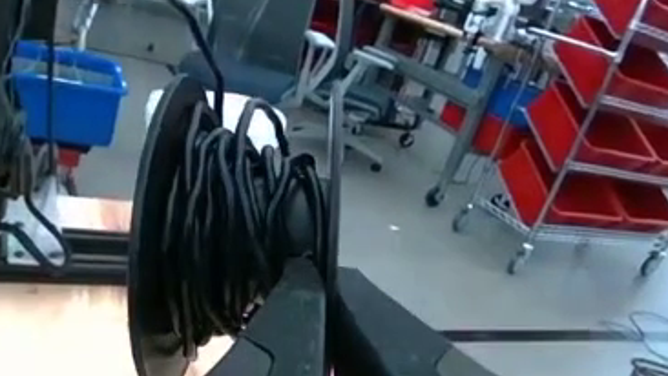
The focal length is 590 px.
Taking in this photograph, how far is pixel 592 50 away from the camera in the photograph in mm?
2771

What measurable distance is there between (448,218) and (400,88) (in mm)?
1258

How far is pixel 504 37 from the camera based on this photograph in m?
3.297

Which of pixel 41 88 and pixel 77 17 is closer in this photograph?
pixel 41 88

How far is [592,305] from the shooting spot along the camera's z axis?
2.921 metres

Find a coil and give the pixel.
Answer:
[230, 223]

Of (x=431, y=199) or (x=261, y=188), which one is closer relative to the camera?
(x=261, y=188)

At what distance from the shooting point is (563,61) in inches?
115.71

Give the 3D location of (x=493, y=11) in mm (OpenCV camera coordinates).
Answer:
(861, -963, 3327)

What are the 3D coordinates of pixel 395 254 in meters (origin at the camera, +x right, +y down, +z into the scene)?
(0.267, 0.301, 2.717)

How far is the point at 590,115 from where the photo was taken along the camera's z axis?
9.248ft

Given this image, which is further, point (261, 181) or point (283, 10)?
point (283, 10)

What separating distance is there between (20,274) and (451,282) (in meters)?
2.324

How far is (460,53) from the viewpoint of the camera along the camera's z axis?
3715 mm

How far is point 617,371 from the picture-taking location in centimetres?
241.2

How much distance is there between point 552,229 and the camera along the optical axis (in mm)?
3033

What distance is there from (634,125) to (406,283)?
1.520 m

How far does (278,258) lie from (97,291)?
18.33 inches
